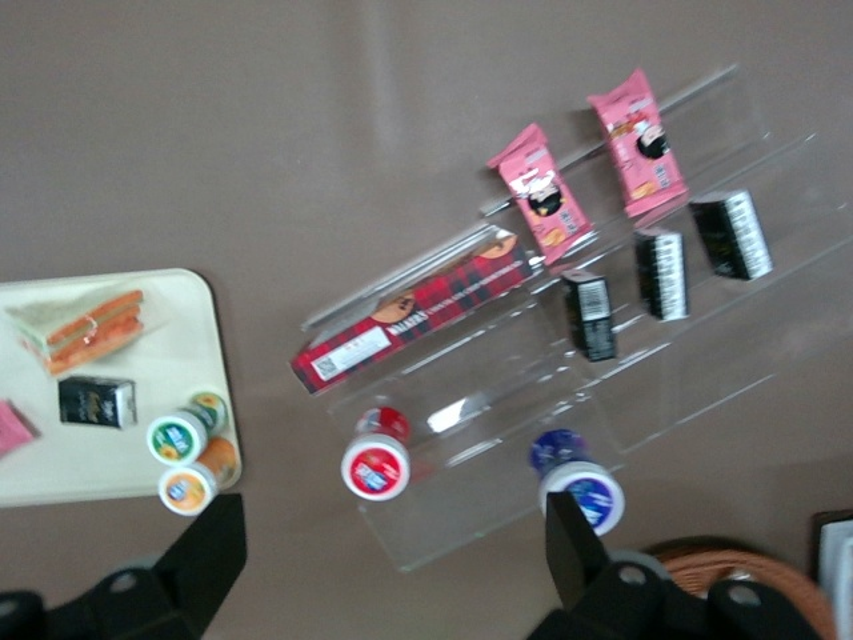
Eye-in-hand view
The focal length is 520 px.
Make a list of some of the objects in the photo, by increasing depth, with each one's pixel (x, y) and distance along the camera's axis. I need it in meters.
- small black box: [729, 228], 0.421 m
- small black box: [660, 260], 0.426 m
- small black box: [587, 298], 0.431 m
- red plaid cookie box: [441, 298], 0.464 m
- pink snack packet: [629, 115], 0.475 m
- pink snack packet: [556, 220], 0.495 m
- wrapped sandwich: [65, 335], 0.520 m
- small black box: [81, 400], 0.571 m
- white tray: [179, 355], 0.588 m
- pink snack packet: [13, 434], 0.590 m
- brown wicker basket: [695, 570], 0.593 m
- clear acrylic display stand: [476, 392], 0.595 m

